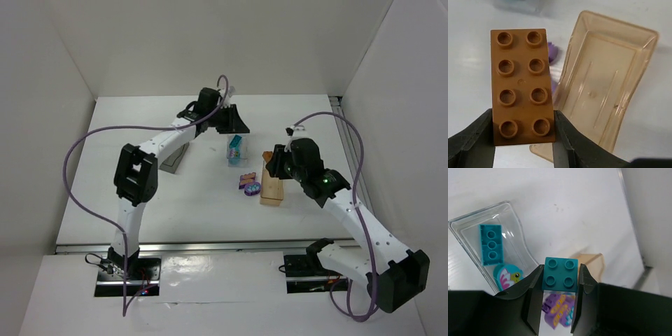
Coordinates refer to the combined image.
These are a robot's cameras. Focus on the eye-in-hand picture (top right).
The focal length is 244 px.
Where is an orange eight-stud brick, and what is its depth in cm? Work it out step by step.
Pixel: (521, 87)
Opposite edges: (519, 29), (524, 144)
Apparent size = sqrt((524 - 519)^2 + (144 - 29)^2) = 115 px
Physical size: about 6.3 cm
Depth = focal length * physical size / apparent size = 244 * 6.3 / 115 = 13.4 cm
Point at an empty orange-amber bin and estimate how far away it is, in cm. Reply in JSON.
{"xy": [606, 83], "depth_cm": 30.0}
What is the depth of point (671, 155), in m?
0.279
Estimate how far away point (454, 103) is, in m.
0.360
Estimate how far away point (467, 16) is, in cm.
35.8
